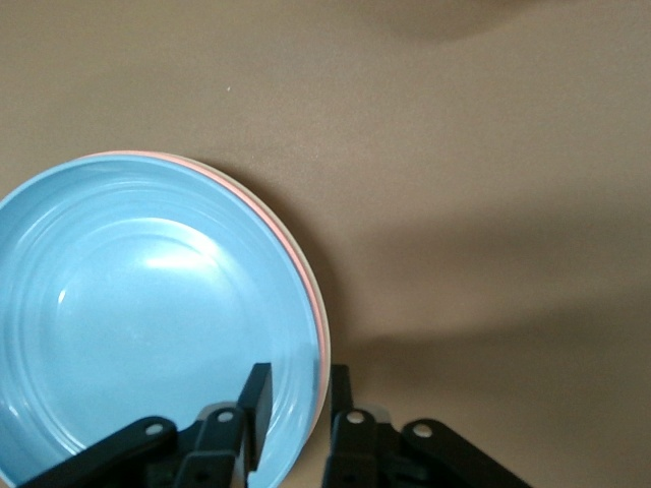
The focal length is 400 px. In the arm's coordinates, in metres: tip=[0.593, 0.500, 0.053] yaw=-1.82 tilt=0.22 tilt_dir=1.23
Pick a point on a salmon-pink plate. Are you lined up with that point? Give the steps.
Salmon-pink plate: at (267, 211)
Spot straight below the gripper: (315, 366)
Error right in the picture ≈ -0.022 m
Error up in the picture ≈ 0.073 m
Picture right, in the arm's axes = (cos(yaw), sin(yaw)) = (cos(-1.82), sin(-1.82)) = (-0.247, -0.969)
Picture up, in the arm's axes = (-sin(yaw), cos(yaw)) = (0.969, -0.247)
Move = error right × picture right + error up × picture up = -0.022 × (-0.247, -0.969) + 0.073 × (0.969, -0.247) = (0.076, 0.003) m
New position = tip + move = (0.593, 0.500) + (0.076, 0.003) = (0.669, 0.503) m
Length of the move = √(0.076² + 0.003²) = 0.076 m
Lined up (within 0.02 m)? 0.076 ≥ 0.02, so no
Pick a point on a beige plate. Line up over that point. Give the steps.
Beige plate: at (305, 268)
Spot straight below the gripper: (315, 366)
Error right in the picture ≈ -0.005 m
Error up in the picture ≈ 0.046 m
Picture right, in the arm's axes = (cos(yaw), sin(yaw)) = (cos(-1.82), sin(-1.82)) = (-0.247, -0.969)
Picture up, in the arm's axes = (-sin(yaw), cos(yaw)) = (0.969, -0.247)
Move = error right × picture right + error up × picture up = -0.005 × (-0.247, -0.969) + 0.046 × (0.969, -0.247) = (0.046, -0.007) m
New position = tip + move = (0.593, 0.500) + (0.046, -0.007) = (0.639, 0.493) m
Length of the move = √(0.046² + (-0.007)²) = 0.047 m
Lined up before the move (within 0.02 m)? 0.047 ≥ 0.02, so no
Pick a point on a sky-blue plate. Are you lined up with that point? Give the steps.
Sky-blue plate: at (132, 315)
Spot straight below the gripper: (315, 366)
Error right in the picture ≈ -0.110 m
Error up in the picture ≈ 0.015 m
Picture right, in the arm's axes = (cos(yaw), sin(yaw)) = (cos(-1.82), sin(-1.82)) = (-0.247, -0.969)
Picture up, in the arm's axes = (-sin(yaw), cos(yaw)) = (0.969, -0.247)
Move = error right × picture right + error up × picture up = -0.110 × (-0.247, -0.969) + 0.015 × (0.969, -0.247) = (0.042, 0.103) m
New position = tip + move = (0.593, 0.500) + (0.042, 0.103) = (0.635, 0.603) m
Length of the move = √(0.042² + 0.103²) = 0.111 m
Lined up (within 0.02 m)? 0.111 ≥ 0.02, so no
